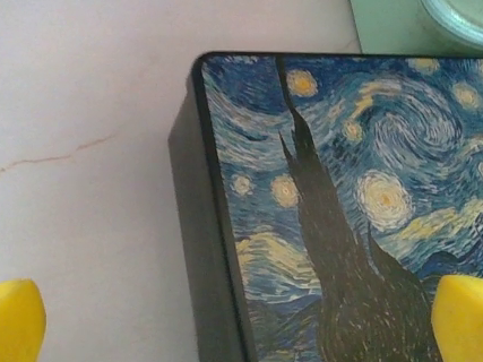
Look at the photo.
How much reach is still needed along the approach axis to get level with the starry box located at 344,180, in millimetres? No need to be exact. Answer in JSON.
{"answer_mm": 119}
Is the starry box located at 344,180 left or right of the gripper, and by how much, in millimetres? No need to be exact. Answer in JSON. Use signs: + is right.
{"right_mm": 54}
